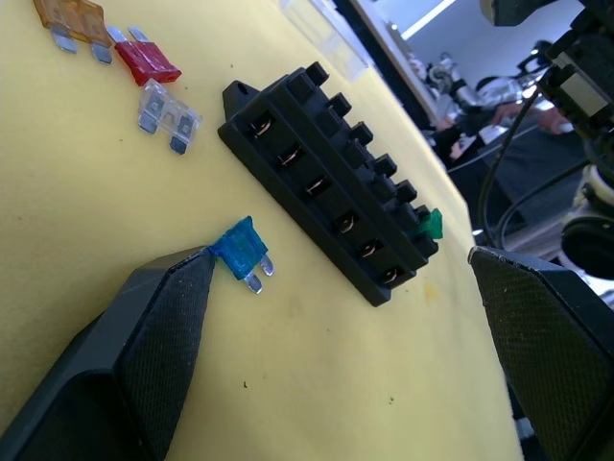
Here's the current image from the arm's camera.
Q1. How far are the teal fuse at (240,252) and the spot at pixel (349,428) from each other, in centimetres?
A1. 5.9

Q2. In terms of distance from the camera, does the teal fuse at (240,252) exceed the spot at pixel (200,363)? Reply YES or NO.
A2. YES

Q3. what depth is the spot at pixel (531,278) at
(Unit: centimetres)
A3. 7.3

Q4. depth from camera for the spot at pixel (349,428)
(Unit: centimetres)
A4. 10.5

Q5. Answer this for the image: the spot at pixel (576,397) closer to the camera than the spot at pixel (489,279)? Reply YES or NO.
A5. YES

